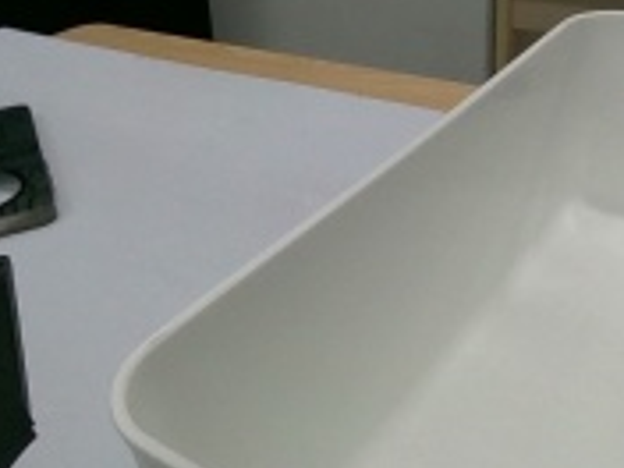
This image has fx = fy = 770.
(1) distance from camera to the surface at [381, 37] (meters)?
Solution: It's 1.664 meters away.
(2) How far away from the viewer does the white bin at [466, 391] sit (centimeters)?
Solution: 27.1 centimeters, roughly.
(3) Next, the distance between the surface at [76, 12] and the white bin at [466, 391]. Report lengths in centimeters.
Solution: It's about 142.3 centimeters.
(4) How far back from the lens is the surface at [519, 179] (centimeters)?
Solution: About 30.9 centimeters from the camera.
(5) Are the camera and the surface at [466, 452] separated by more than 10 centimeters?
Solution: Yes
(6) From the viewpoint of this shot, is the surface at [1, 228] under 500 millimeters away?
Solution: Yes
